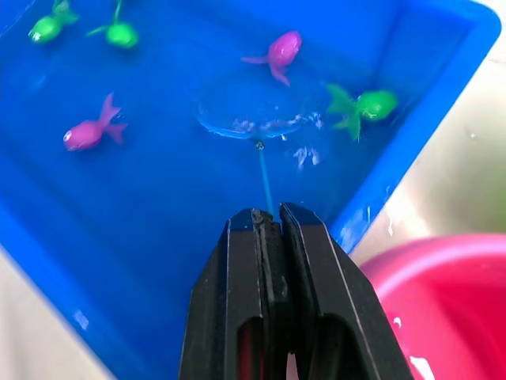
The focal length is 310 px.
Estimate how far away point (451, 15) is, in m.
0.13
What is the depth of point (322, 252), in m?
0.07
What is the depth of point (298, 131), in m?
0.18
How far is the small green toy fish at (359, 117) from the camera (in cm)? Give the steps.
True span ≈ 2.6 cm
Edges: (357, 138), (362, 93)
Span in pixels = √((362 − 357)² + (138 − 93)²) = 45 px
Depth = focal length × true span ÷ span in pixels = 310 × 2.6 ÷ 45 = 17.9 cm
